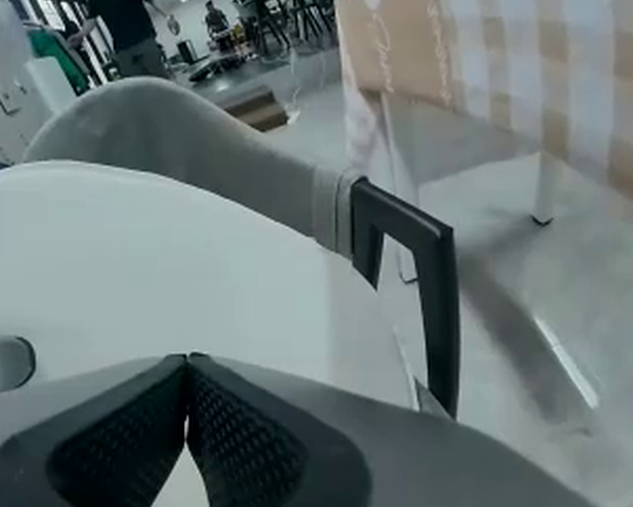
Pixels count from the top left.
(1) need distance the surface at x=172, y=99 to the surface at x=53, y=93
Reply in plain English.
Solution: 251.5cm or so.
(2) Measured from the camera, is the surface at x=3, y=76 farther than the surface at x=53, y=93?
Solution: no
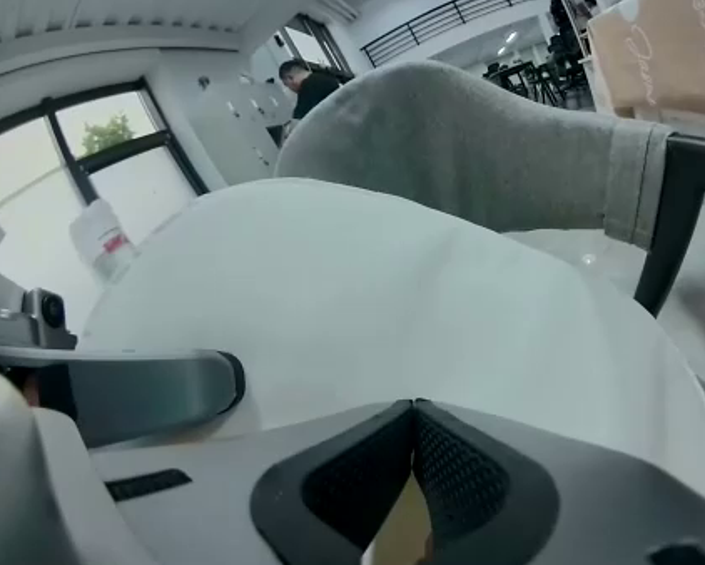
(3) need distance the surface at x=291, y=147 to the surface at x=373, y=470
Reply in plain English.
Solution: 36.4cm or so.
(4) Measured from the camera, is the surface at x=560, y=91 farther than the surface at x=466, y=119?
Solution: yes
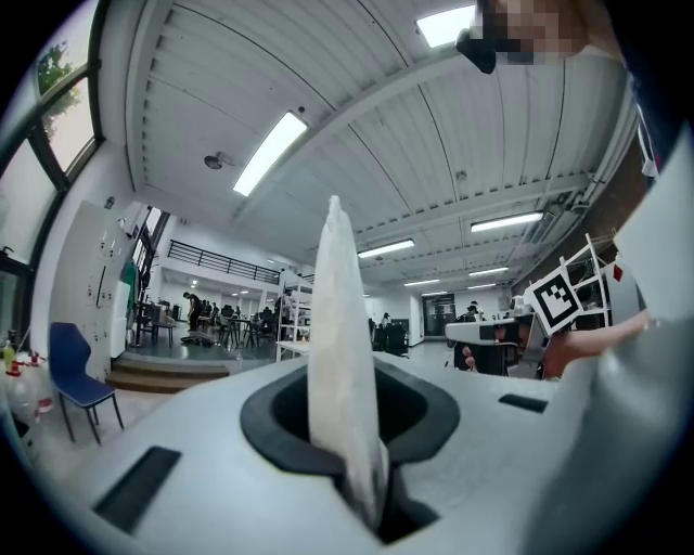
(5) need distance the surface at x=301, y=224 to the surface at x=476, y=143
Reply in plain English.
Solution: 281.5cm or so.
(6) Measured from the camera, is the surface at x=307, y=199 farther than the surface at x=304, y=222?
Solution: no
